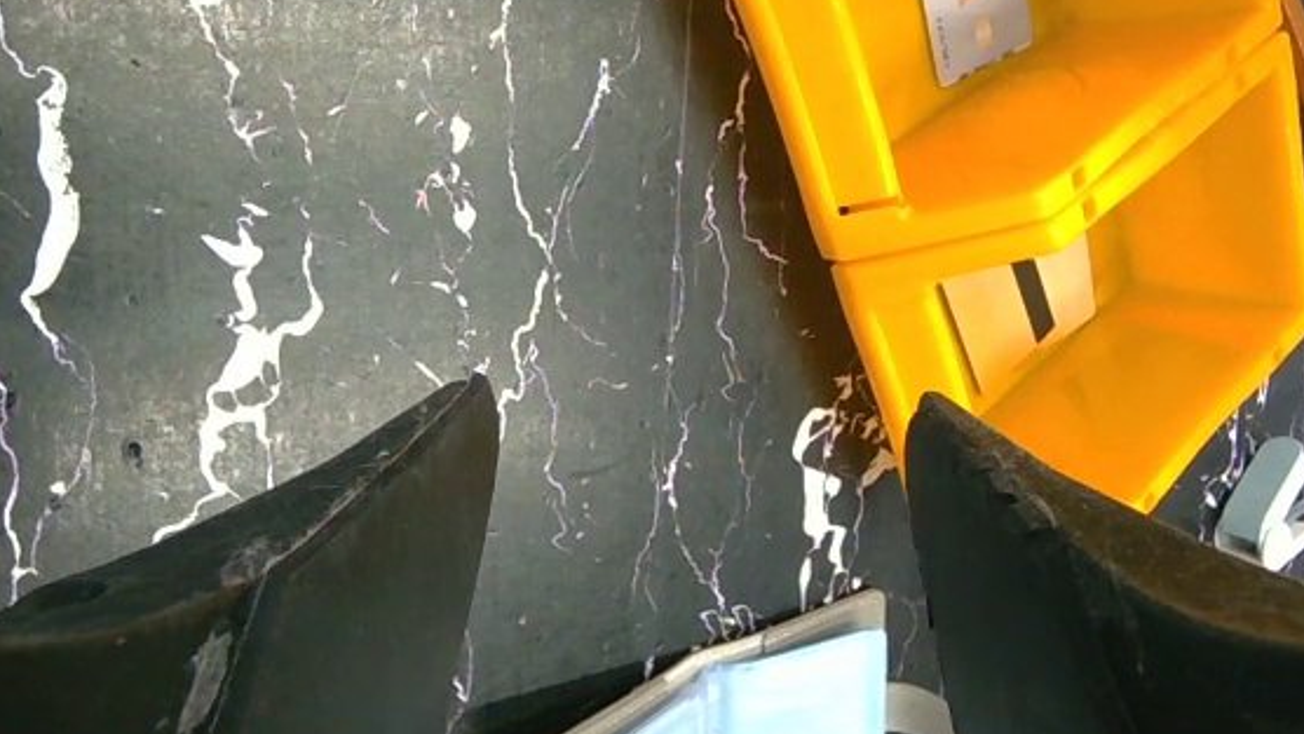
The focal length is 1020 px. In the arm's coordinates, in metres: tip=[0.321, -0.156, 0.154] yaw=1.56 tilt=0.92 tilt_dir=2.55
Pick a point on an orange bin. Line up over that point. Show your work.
Orange bin: at (1185, 313)
Where the gripper would land: (381, 278)
Error right in the picture ~ 0.314 m
Error up in the picture ~ -0.037 m
Picture right, in the arm's axes = (cos(yaw), sin(yaw)) = (cos(1.56), sin(1.56)) = (0.011, 1.000)
Picture up, in the arm's axes = (-sin(yaw), cos(yaw)) = (-1.000, 0.011)
Move = error right * picture right + error up * picture up = 0.314 * (0.011, 1.000) + (-0.037) * (-1.000, 0.011) = (0.040, 0.314) m
New position = tip + move = (0.321, -0.156) + (0.040, 0.314) = (0.361, 0.158) m
Distance to move = sqrt(0.040**2 + 0.314**2) = 0.317 m
Lined up before moving (within 0.02 m)? 0.317 >= 0.02, so no
